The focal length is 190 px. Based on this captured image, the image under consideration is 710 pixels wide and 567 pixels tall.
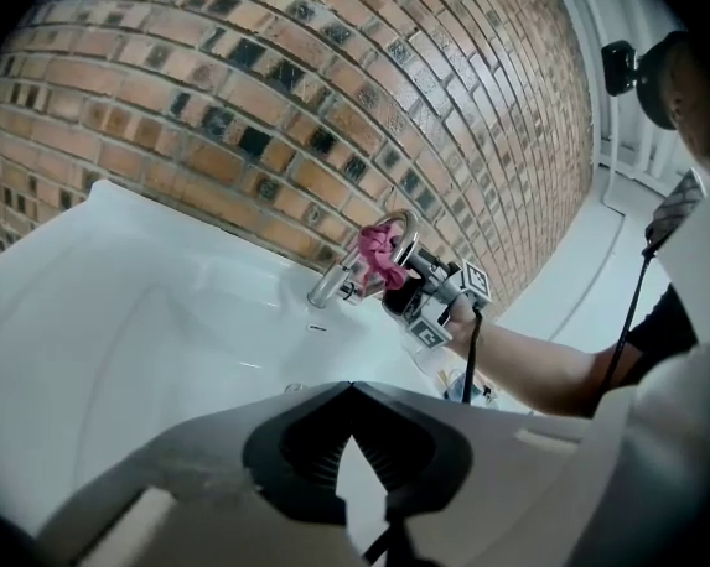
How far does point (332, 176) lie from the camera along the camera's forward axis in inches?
12.82

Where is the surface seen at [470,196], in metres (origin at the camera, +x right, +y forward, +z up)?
(0.330, 0.464, 0.249)

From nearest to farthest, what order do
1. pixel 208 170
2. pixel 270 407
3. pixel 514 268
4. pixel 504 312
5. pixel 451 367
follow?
pixel 270 407
pixel 208 170
pixel 451 367
pixel 514 268
pixel 504 312

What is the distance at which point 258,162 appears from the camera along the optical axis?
10.39 inches

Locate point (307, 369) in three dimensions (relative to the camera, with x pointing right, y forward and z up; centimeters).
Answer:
(-9.9, 37.1, -18.5)

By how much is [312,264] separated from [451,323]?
0.310 m

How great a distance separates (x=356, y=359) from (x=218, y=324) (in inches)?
12.54

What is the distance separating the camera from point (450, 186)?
42.4cm

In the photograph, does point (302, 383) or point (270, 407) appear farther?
point (302, 383)

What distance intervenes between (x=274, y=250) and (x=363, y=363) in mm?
347

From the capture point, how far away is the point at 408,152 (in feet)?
1.123

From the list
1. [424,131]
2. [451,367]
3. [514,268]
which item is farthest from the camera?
[514,268]

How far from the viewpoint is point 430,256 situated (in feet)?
0.951

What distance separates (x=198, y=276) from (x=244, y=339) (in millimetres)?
138

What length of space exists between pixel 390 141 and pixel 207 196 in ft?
1.183

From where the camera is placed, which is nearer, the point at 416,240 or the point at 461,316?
the point at 416,240

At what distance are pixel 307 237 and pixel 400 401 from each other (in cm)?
36.2

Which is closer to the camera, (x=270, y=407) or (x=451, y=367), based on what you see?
(x=270, y=407)

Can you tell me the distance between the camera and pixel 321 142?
0.924ft

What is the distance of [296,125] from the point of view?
25.0 cm

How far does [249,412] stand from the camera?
60mm

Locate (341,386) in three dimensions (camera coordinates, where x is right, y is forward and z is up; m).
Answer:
(-0.007, 0.094, -0.057)

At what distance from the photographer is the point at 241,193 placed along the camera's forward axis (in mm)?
282
